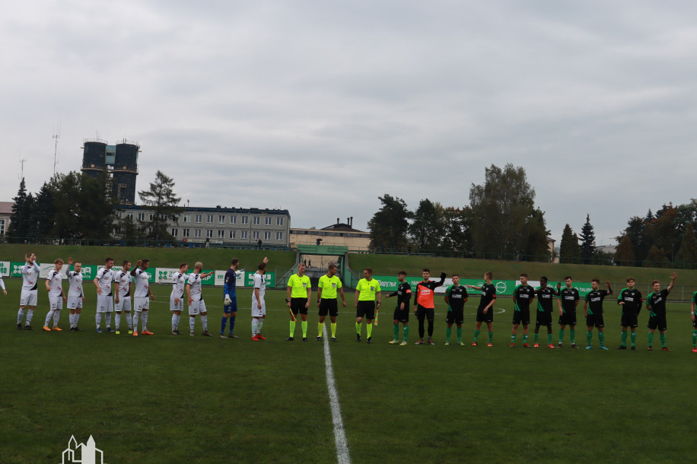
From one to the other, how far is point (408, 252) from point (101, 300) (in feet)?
206

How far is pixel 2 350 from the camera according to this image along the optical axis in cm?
1228

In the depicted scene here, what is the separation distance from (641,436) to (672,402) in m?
2.44

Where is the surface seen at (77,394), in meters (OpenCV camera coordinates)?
(-3.96, 2.38, 8.41)

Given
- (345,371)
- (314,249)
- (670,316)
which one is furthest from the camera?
(314,249)

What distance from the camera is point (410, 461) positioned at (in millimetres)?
5962

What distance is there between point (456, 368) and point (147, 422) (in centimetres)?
680

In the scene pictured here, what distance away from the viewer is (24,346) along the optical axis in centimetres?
1298

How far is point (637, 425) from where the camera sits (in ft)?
25.0

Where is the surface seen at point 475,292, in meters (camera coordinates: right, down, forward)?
(10.19, 4.85, 46.17)

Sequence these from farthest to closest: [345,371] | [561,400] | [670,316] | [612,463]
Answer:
1. [670,316]
2. [345,371]
3. [561,400]
4. [612,463]

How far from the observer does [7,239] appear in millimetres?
77497

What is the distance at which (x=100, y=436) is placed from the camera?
253 inches

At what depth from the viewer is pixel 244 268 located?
61278mm

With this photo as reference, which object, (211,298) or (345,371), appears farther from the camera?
(211,298)

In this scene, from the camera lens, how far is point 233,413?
25.0ft

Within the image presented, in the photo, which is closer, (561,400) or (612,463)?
(612,463)

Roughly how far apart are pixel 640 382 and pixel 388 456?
6858 mm

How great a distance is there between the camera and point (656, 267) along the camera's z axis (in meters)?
78.1

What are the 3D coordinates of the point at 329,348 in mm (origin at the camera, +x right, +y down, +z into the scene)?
(-467, 2932, 14442)

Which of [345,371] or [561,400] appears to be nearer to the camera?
[561,400]

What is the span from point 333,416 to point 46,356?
7202mm

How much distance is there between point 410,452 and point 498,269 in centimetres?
6595
